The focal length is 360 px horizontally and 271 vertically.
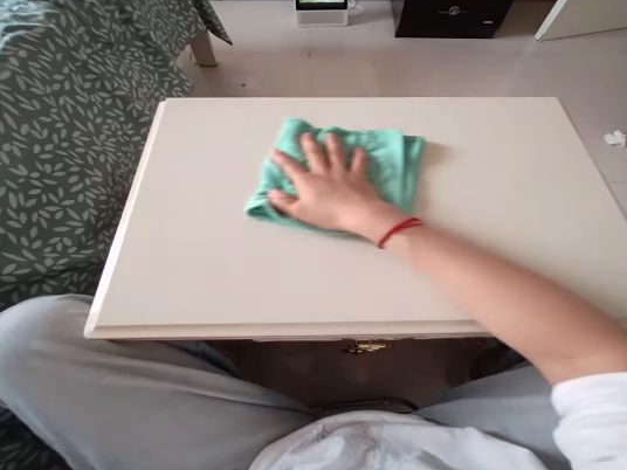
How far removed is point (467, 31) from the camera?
4.591 ft

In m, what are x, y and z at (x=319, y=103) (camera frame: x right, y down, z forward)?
(0.009, -0.240, 0.495)

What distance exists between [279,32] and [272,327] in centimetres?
157.5

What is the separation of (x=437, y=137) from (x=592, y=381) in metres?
0.361

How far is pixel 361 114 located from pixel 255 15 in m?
1.365

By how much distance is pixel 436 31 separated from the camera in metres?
1.398

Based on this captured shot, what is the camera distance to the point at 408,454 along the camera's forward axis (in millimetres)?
354

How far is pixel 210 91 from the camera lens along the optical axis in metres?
1.339

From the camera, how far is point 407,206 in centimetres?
37.9

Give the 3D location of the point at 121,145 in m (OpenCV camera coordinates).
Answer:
(-0.346, -0.215, 0.666)

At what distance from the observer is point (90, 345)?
1.142 ft

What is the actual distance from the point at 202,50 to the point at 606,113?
6.720 ft

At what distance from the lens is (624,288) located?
342 mm

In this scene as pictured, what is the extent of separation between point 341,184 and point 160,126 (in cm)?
27.0

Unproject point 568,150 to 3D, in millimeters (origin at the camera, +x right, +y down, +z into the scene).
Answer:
(317, -139, 439)

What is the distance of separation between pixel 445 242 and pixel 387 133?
21.3 cm

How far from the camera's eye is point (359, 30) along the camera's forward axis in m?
1.434

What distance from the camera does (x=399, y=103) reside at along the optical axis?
0.487 m
